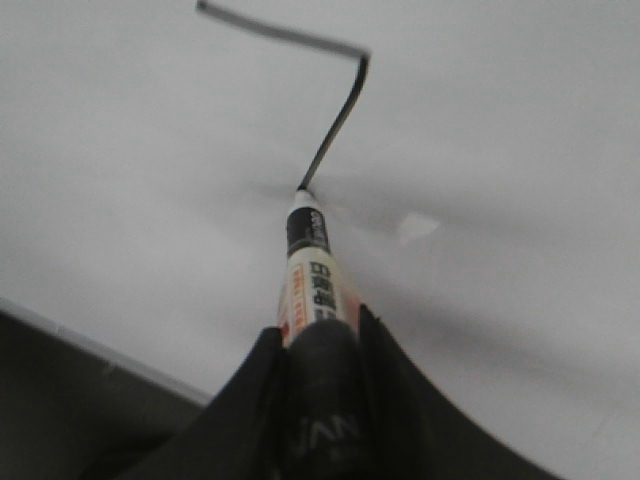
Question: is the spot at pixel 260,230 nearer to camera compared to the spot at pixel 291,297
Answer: no

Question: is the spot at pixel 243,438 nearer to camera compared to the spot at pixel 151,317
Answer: yes

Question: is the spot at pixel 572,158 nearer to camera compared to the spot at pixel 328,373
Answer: no

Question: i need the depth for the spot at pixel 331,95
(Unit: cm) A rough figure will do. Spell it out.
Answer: seventeen centimetres

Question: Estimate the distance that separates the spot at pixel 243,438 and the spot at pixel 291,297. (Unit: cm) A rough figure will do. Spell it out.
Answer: seven centimetres

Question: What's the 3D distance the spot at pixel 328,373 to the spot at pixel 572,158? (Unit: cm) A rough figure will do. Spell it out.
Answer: eleven centimetres

